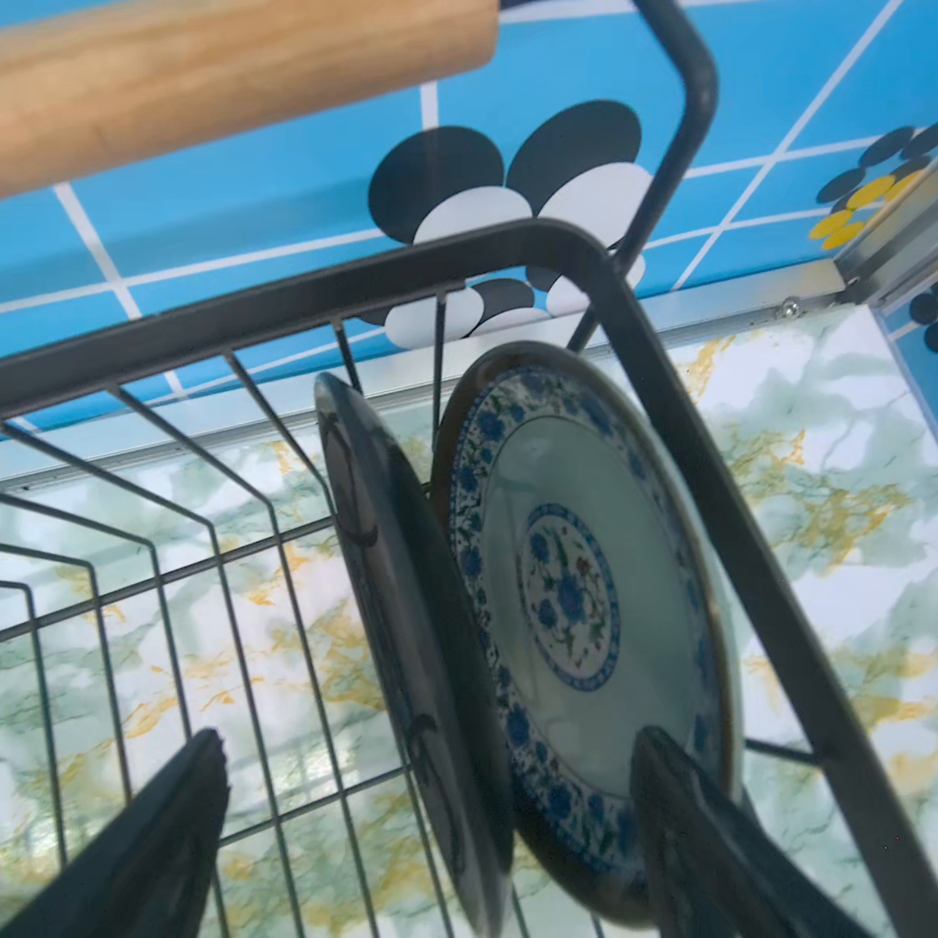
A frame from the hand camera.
Question: Pretend the robot grabs the blue-patterned plate @ (560,499) and brings it to the dish rack @ (232,320). Does the gripper carry it left or right in the frame? Answer in JSON.
Answer: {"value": "left"}

Question: Across the image, toward the black plate @ (467,776), which way does the dish rack @ (232,320) need to go? Left or right? Answer in JSON.
Answer: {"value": "right"}

Question: The blue-patterned plate @ (560,499) is the goal; which way does the black plate @ (467,776) move relative to the camera: farther or closer? Answer in JSON.
Answer: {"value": "farther"}

Question: Which vertical direction in the frame moves the gripper toward the dish rack @ (232,320)? Answer in JSON.
Answer: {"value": "up"}

Question: For reaching the black plate @ (467,776), does the blue-patterned plate @ (560,499) go up or down in the picture? Answer in JSON.
Answer: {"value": "down"}

